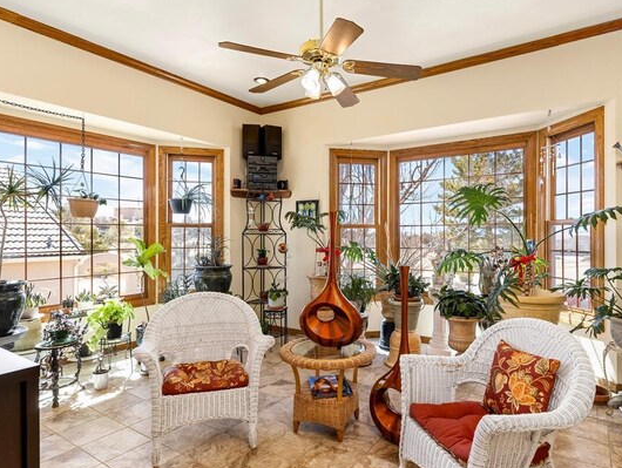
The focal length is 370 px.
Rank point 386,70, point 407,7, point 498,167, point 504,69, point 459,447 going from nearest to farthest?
point 459,447, point 386,70, point 407,7, point 504,69, point 498,167

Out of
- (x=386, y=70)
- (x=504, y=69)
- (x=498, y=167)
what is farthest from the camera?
(x=498, y=167)

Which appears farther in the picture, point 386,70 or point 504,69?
point 504,69

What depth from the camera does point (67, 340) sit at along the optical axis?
3031 millimetres

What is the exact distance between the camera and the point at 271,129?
4.70 meters

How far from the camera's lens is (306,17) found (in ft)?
9.18

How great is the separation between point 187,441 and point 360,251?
2386 millimetres

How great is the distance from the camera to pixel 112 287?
4.13 meters

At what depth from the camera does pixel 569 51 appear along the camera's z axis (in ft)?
9.78

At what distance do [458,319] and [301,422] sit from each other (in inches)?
54.5

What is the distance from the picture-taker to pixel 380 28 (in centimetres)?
292

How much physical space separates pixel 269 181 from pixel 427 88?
214 cm

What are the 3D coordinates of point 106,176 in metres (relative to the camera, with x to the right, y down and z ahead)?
(-2.21, -0.63, 4.13)

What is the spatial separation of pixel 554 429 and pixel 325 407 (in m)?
1.34

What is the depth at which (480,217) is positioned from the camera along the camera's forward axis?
291cm

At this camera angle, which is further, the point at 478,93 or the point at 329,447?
the point at 478,93

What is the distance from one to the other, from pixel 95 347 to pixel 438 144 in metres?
4.04

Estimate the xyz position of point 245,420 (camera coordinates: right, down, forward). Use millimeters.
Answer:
(-393, 1143, 2302)

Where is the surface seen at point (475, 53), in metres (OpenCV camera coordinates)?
(1.55, -1.70, 3.35)

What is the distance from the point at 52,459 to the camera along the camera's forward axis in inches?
89.5

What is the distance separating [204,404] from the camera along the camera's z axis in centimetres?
226

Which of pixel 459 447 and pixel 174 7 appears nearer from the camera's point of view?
pixel 459 447

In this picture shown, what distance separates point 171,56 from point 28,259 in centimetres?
235
